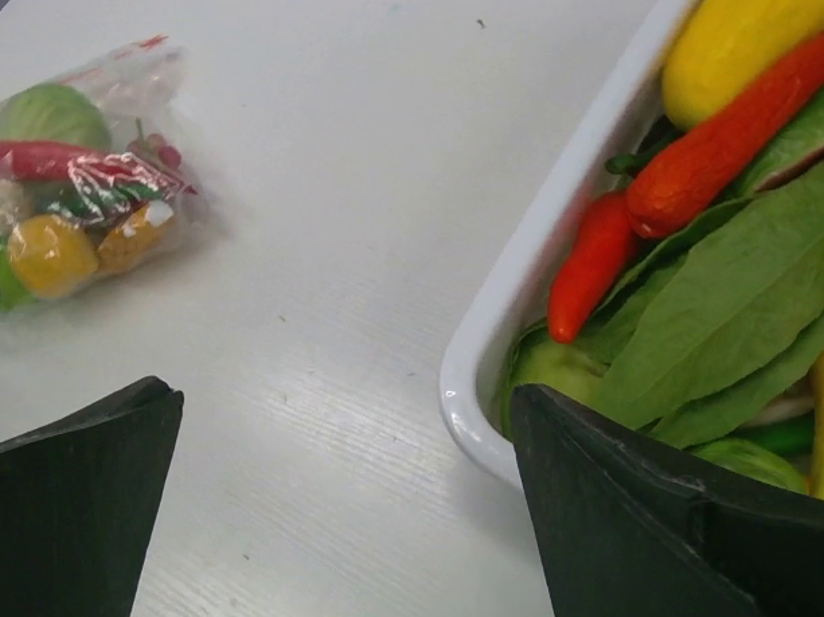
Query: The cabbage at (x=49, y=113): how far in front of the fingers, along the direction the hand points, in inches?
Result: Approx. 13.3 in.
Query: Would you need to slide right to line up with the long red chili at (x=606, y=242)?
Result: Yes.
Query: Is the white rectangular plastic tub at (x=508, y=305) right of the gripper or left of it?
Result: Right.
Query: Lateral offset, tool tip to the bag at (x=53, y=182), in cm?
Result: 22.5 cm left.
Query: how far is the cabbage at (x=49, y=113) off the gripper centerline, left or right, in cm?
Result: 24.0 cm left.
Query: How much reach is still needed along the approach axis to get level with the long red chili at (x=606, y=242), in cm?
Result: Approx. 14.6 cm.
